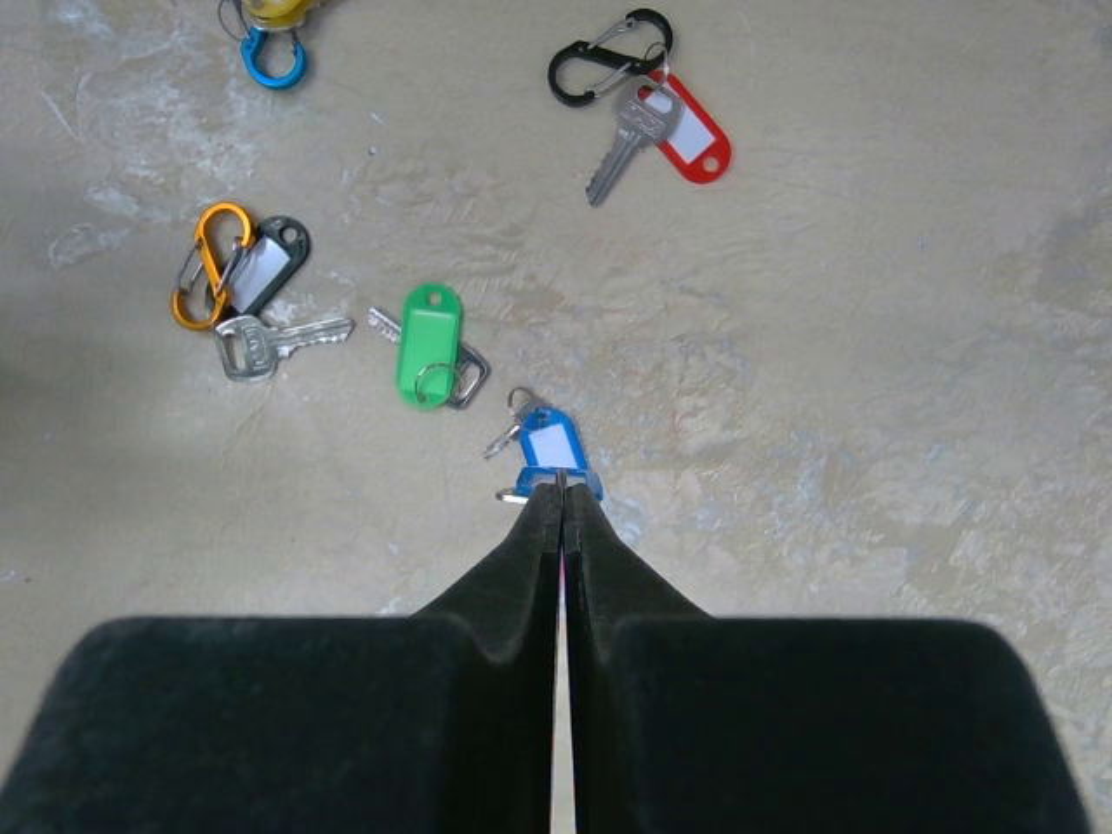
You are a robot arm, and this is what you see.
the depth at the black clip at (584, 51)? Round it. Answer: roughly 26 centimetres
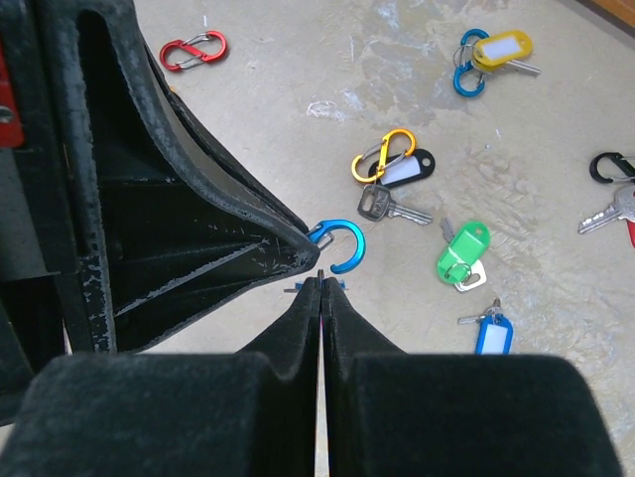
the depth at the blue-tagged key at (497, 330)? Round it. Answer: roughly 27 centimetres
